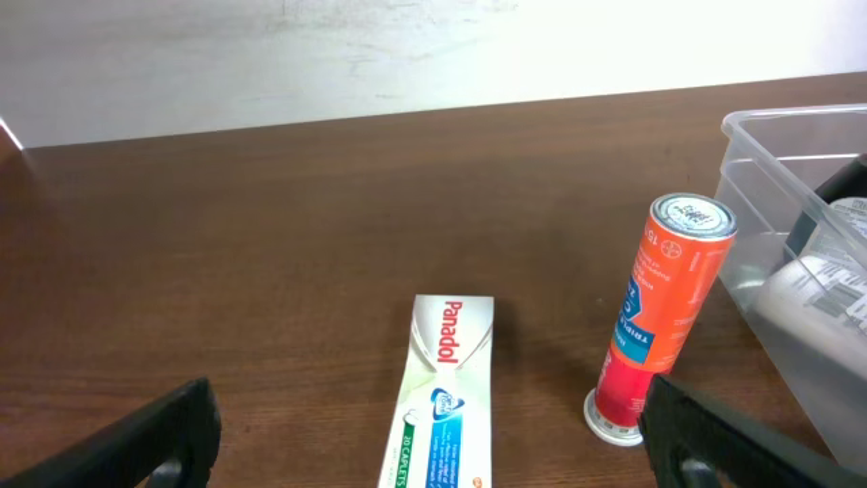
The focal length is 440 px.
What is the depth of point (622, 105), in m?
0.553
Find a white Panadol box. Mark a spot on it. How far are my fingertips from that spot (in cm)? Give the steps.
Where the fingertips would meet: pixel (430, 400), depth ≈ 9.5 cm
White Panadol box: pixel (438, 449), depth ≈ 20.4 cm
Ahead = object depth - fingertip depth = 20.4 - 9.5 = 10.9 cm
Right of the fingertips ≈ 0.2 cm
Down from the fingertips ≈ 6.2 cm
Straight-line distance = √(ahead² + right² + down²) = √(10.9² + 0.2² + 6.2²) = 12.5 cm
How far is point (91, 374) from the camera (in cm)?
29.1
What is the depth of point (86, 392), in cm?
27.9
